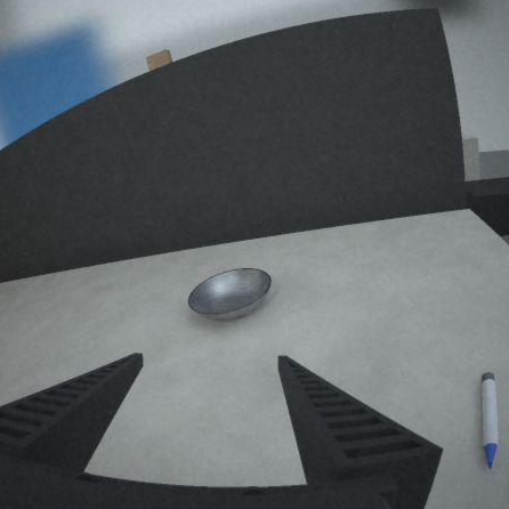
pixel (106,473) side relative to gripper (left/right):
Left.
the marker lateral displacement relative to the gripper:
Right by 0.205 m.
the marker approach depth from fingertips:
0.015 m.
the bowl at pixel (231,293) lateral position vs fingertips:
Right by 0.006 m.
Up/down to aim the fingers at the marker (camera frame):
Down.
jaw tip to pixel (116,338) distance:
0.346 m.
